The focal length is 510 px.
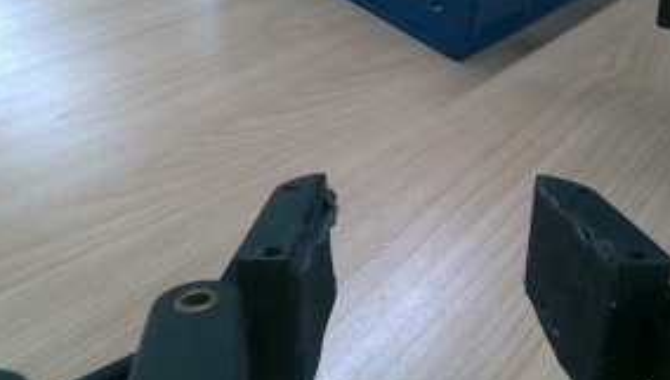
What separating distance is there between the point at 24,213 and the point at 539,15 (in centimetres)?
34.4

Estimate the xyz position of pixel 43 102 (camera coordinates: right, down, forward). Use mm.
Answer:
(-139, -41, 268)

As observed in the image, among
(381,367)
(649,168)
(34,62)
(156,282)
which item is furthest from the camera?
(34,62)

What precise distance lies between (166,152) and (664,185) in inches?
10.03

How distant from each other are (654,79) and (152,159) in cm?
32.0

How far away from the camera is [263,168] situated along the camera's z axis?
246 millimetres

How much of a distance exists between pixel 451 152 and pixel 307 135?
0.244 feet

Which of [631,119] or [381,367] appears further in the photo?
[631,119]

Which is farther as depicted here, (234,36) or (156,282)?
(234,36)

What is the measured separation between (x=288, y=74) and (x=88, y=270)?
153mm

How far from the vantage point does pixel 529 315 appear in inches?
7.71

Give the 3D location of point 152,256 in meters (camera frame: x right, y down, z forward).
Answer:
(-0.070, 0.026, 0.208)

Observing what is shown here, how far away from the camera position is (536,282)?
0.102m

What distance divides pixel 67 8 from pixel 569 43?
1.070ft

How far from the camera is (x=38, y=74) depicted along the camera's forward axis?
0.284m

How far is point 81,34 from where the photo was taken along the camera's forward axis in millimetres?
312

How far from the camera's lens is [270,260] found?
0.079 metres

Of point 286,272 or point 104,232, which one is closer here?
point 286,272

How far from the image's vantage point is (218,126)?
265mm

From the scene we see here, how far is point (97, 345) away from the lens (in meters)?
0.181

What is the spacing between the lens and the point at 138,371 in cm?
6.3

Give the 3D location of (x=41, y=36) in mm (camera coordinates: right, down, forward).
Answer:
(-159, -83, 308)

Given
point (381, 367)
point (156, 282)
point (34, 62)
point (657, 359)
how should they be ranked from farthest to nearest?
point (34, 62)
point (156, 282)
point (381, 367)
point (657, 359)
